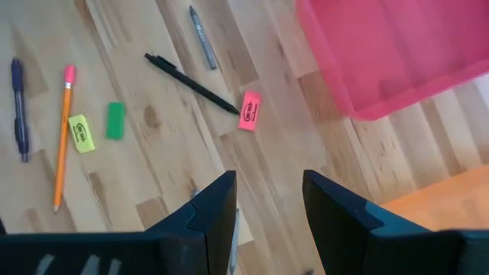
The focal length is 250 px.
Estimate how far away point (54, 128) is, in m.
0.331
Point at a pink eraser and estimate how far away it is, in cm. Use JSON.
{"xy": [250, 109], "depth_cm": 31.9}
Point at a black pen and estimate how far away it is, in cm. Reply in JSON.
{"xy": [191, 82], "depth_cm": 32.1}
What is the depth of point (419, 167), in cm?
31.9
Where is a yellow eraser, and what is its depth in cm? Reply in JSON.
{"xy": [80, 131], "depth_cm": 32.9}
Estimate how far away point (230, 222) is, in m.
0.086
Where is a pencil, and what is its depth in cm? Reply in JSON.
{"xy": [63, 137], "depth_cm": 32.8}
